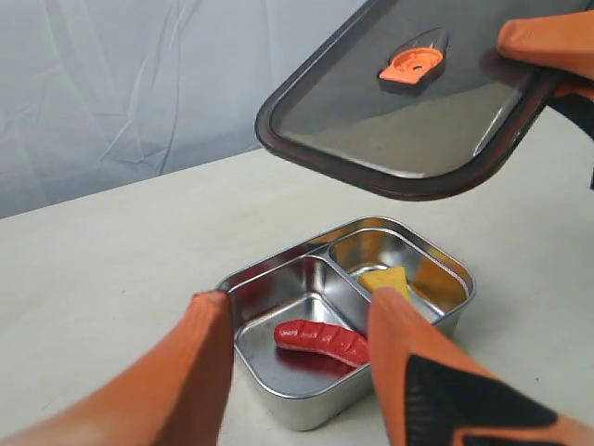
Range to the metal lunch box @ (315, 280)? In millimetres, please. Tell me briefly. About 483 mm.
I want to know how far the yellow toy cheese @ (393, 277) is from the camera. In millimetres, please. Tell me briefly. Roughly 462 mm from the viewpoint.
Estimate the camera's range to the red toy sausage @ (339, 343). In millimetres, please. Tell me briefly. Looks like 408 mm.
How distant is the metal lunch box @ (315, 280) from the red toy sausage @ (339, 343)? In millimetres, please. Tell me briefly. Close to 89 mm.
